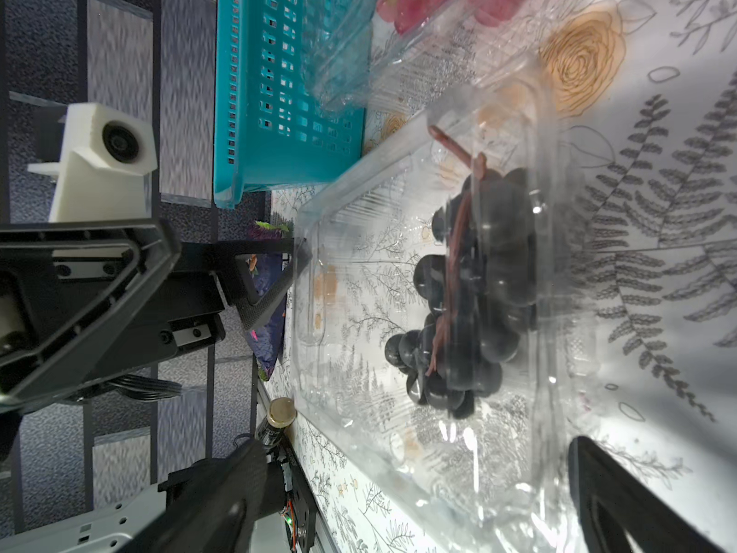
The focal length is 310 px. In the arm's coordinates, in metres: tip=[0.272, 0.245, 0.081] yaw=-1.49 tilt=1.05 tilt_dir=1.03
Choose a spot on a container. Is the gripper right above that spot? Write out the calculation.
Container: at (284, 143)
Spot straight below the gripper: (547, 410)
Error right in the picture ~ -0.163 m
Error up in the picture ~ 0.155 m
Picture right, in the arm's axes = (cos(yaw), sin(yaw)) = (cos(-1.49), sin(-1.49)) = (0.081, -0.997)
Picture up, in the arm's axes = (-sin(yaw), cos(yaw)) = (0.997, 0.081)
Move = error right * picture right + error up * picture up = -0.163 * (0.081, -0.997) + 0.155 * (0.997, 0.081) = (0.141, 0.175) m
Goal = tip + move = (0.272, 0.245) + (0.141, 0.175) = (0.413, 0.420) m
Length of the move = sqrt(0.141**2 + 0.175**2) = 0.225 m
Lined up (within 0.02 m)? 0.225 >= 0.02, so no
